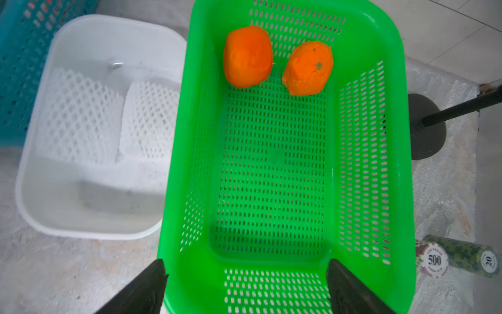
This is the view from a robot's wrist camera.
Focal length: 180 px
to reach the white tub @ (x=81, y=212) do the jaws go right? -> No.
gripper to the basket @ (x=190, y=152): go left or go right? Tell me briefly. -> I'd say left.
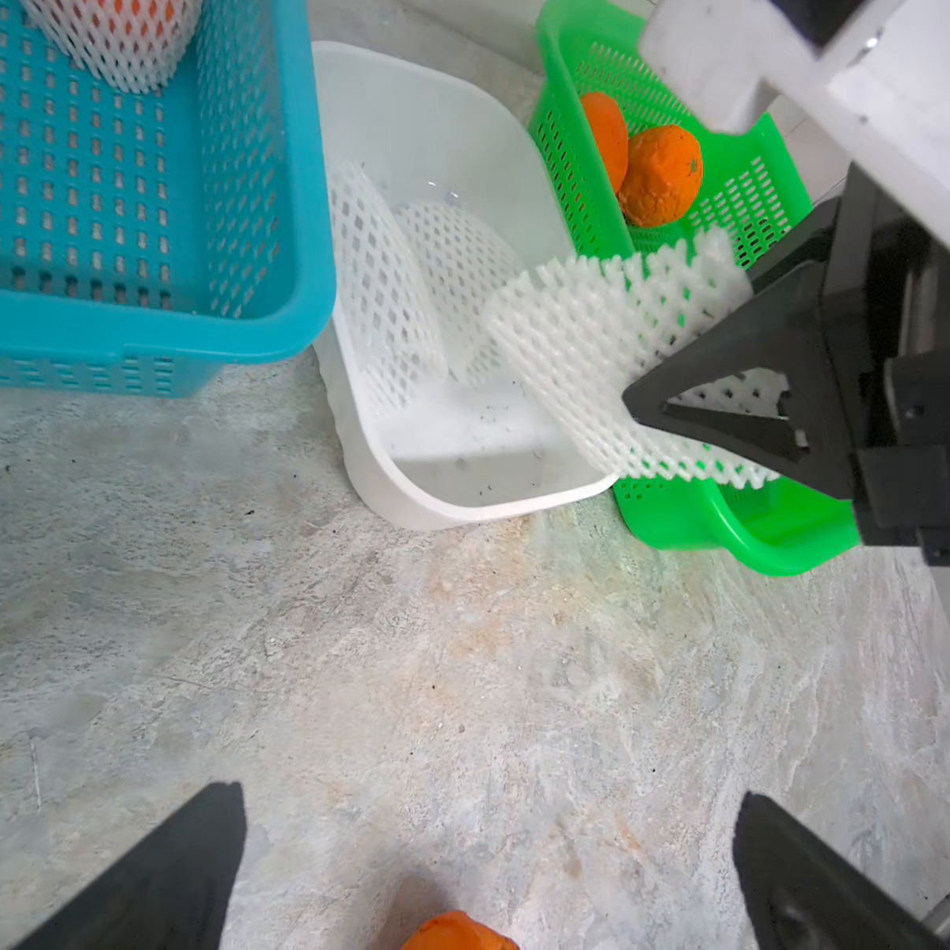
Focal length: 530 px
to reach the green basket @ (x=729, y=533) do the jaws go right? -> Yes.
